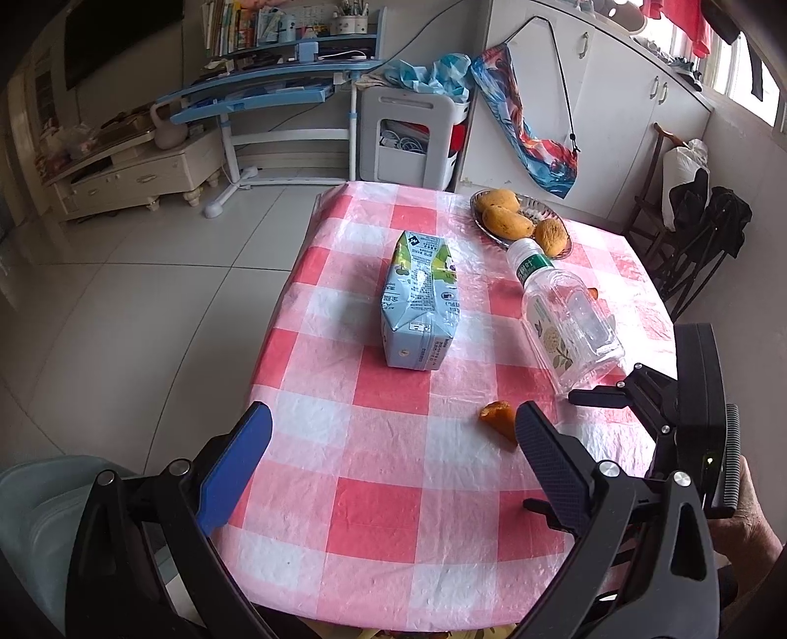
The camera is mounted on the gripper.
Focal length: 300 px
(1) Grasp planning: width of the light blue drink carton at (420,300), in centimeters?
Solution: Around 6.1 centimeters
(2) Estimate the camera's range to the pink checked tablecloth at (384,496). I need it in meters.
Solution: Around 0.172 meters
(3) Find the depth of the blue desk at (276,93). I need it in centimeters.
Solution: Around 62.8 centimeters
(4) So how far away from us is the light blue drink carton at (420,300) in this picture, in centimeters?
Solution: Around 23.3 centimeters
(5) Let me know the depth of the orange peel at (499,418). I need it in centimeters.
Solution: Around 19.8 centimeters
